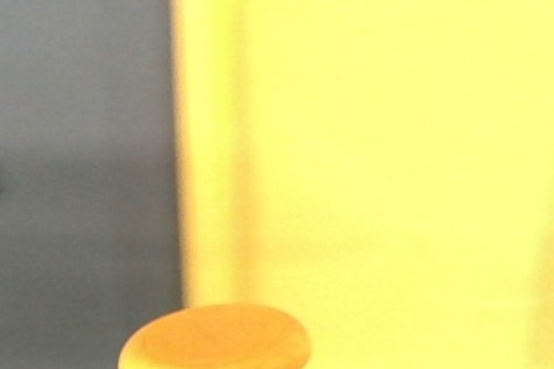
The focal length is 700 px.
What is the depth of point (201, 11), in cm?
35.8
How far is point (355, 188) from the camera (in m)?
0.414
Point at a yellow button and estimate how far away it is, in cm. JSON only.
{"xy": [201, 357], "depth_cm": 13.9}
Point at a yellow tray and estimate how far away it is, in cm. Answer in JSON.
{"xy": [429, 115], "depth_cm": 39.7}
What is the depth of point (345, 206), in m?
0.418
